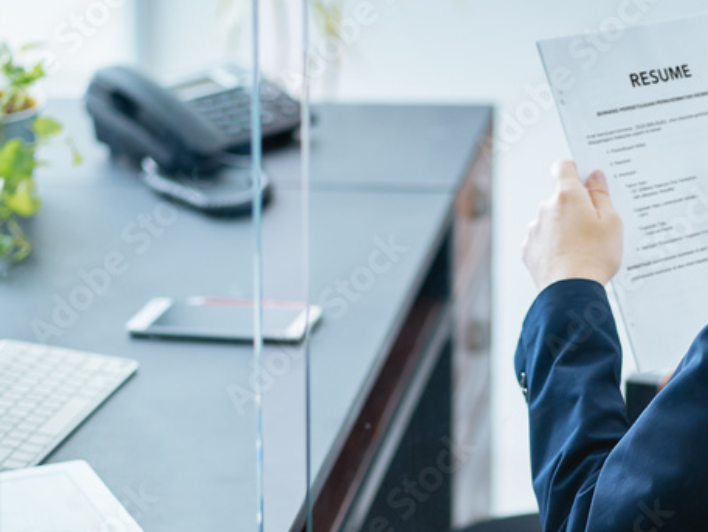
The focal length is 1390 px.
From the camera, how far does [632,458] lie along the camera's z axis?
3.03ft

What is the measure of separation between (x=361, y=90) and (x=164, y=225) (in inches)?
27.0

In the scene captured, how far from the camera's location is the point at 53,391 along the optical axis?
1.40 metres

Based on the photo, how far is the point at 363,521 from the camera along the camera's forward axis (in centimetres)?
118

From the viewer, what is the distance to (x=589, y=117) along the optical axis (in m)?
1.06

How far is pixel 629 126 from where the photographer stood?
1.05 meters

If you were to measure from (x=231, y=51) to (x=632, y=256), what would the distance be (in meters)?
1.98

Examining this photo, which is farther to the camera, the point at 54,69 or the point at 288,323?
the point at 54,69

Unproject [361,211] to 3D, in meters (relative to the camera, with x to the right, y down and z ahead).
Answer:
(0.01, -0.07, 1.83)

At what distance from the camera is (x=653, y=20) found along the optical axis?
107cm

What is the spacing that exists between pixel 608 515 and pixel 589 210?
248 mm

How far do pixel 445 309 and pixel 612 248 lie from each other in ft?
1.65

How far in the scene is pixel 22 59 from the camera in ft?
6.70

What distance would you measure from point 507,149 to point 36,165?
964mm

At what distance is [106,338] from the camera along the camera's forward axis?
1554 millimetres

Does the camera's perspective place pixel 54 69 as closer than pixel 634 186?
No

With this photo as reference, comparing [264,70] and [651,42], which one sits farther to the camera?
[264,70]

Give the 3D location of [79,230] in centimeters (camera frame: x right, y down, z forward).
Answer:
(-37, -5, 190)

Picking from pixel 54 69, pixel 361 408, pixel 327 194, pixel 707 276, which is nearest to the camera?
pixel 707 276

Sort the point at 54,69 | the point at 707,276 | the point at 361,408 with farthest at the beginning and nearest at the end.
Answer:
the point at 54,69, the point at 361,408, the point at 707,276

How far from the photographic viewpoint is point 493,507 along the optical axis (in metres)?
1.07

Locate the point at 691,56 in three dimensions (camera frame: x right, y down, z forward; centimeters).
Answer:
(26, -16, 106)

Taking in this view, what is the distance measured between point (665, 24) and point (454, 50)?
209 millimetres
